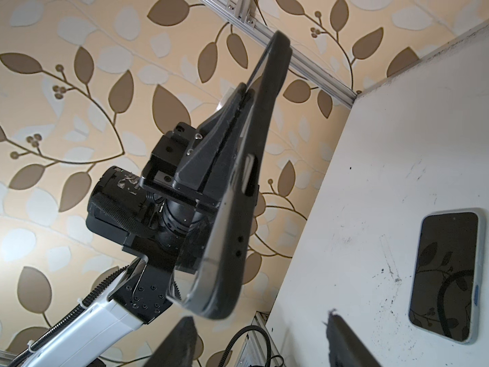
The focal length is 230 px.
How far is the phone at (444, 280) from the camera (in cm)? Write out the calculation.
True size ≈ 15.0 cm
Edges: (441, 335), (450, 211)
Size in pixels = √((450 − 441)² + (335 − 211)²) = 124 px
Depth = focal length × true size / size in pixels = 230 × 15.0 / 124 = 27.8 cm
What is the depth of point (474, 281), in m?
0.262
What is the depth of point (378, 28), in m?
0.528
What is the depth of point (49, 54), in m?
0.561
